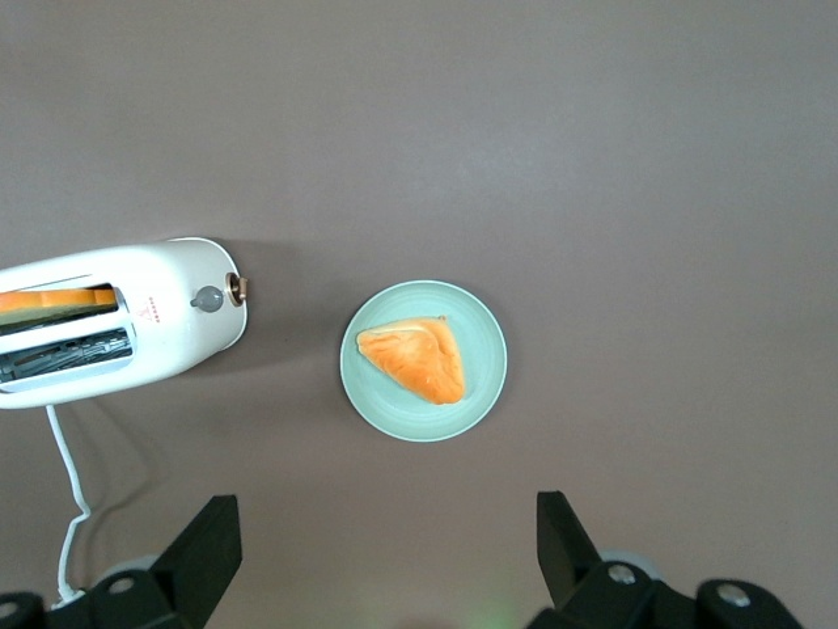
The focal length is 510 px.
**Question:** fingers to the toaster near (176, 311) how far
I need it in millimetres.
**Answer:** Approximately 367mm

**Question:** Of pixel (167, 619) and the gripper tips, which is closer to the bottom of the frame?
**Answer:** Pixel (167, 619)

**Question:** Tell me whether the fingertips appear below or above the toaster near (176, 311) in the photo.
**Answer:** Below

